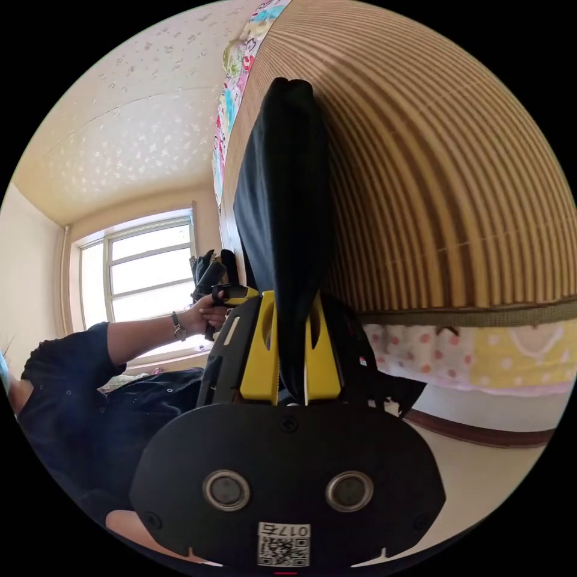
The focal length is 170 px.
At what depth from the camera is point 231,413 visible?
0.150 feet

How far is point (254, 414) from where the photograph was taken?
0.046 meters
